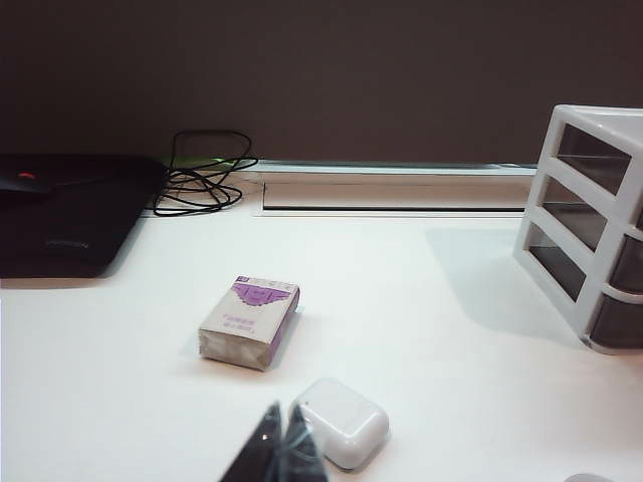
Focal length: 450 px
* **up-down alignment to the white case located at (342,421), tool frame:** 142 millimetres down.
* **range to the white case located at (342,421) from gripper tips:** 185 millimetres.
